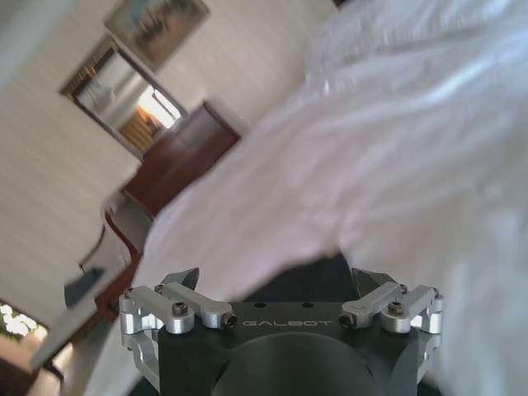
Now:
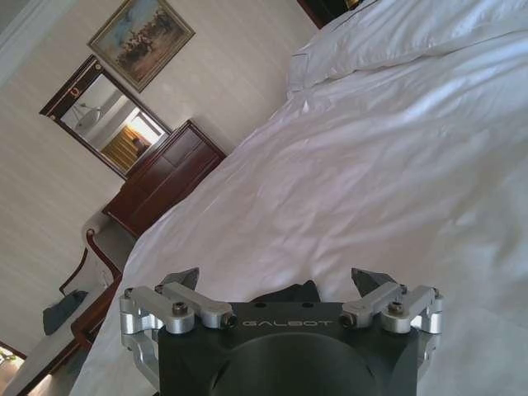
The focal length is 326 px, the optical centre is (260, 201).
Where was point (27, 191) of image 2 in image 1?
[47, 170]
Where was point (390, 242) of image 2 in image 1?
[415, 216]
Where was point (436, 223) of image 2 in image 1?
[462, 198]
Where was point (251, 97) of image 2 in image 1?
[266, 78]
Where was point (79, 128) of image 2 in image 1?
[95, 108]
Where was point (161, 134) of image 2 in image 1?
[175, 114]
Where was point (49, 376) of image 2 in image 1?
[71, 348]
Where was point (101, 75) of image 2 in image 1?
[116, 54]
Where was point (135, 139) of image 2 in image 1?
[148, 120]
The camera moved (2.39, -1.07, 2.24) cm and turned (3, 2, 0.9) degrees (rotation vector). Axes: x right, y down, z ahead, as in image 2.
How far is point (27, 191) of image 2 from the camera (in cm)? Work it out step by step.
In image 1: (47, 170)
Lens distortion: small
Corrected for the turn = (47, 170) rotated by (-3, -2, -0.9) degrees = (31, 190)
Shift in x = 31 − 27 = 4 px, too small to triangulate
Estimated depth ≈ 320.0 cm
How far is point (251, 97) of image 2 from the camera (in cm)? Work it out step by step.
In image 1: (266, 78)
Lens distortion: small
Corrected for the turn = (266, 78) rotated by (-3, -2, -0.9) degrees = (253, 97)
Shift in x = 253 − 251 = 2 px, too small to triangulate
Estimated depth ≈ 331.3 cm
